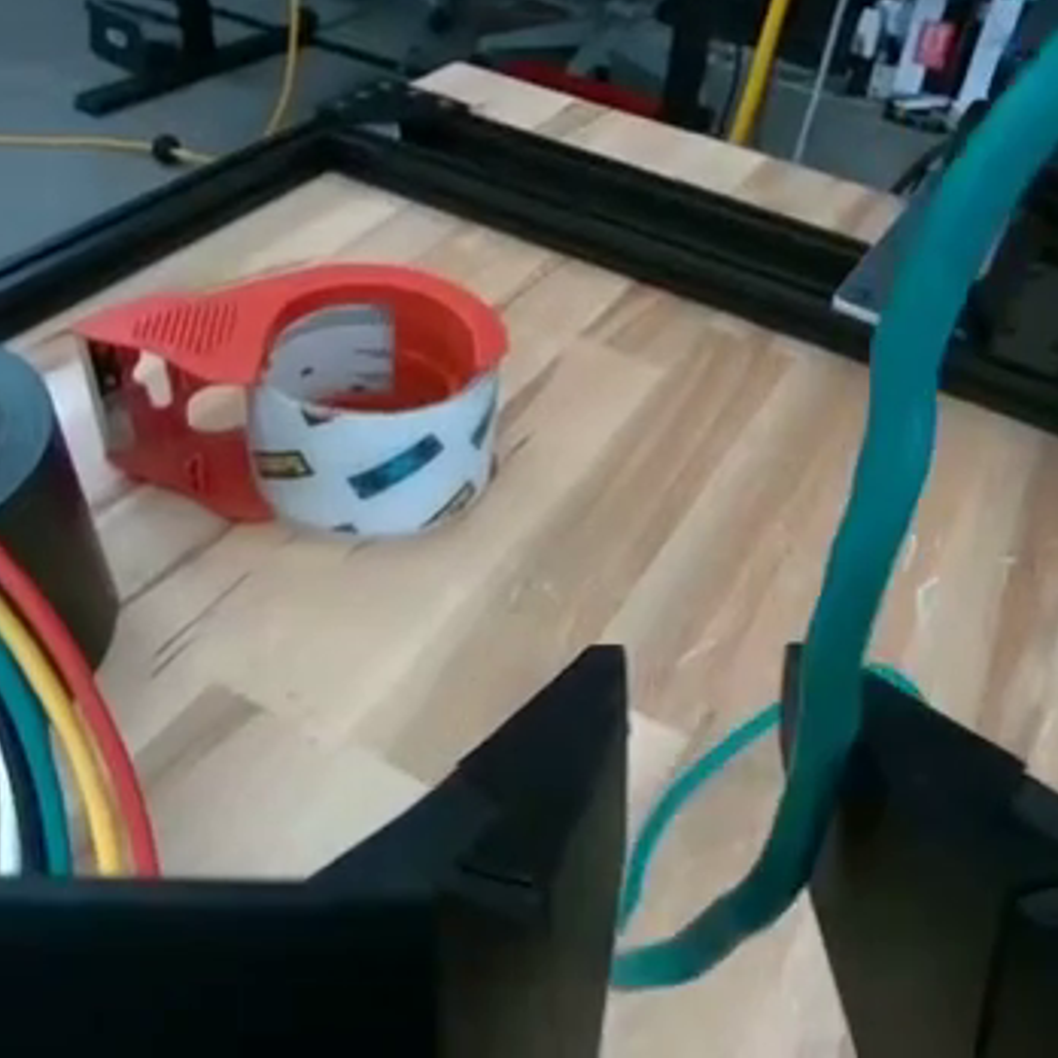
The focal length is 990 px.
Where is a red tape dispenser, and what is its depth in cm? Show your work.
Location: (311, 448)
Endpoints: (101, 399), (497, 399)
Size in pixels = 497 - 101 = 396 px
Actual size ≈ 13.2 cm
Depth = focal length · actual size / size in pixels = 990 · 13.2 / 396 = 33.0 cm
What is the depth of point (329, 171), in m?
0.52
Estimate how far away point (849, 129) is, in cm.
281.7
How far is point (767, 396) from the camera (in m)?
0.41
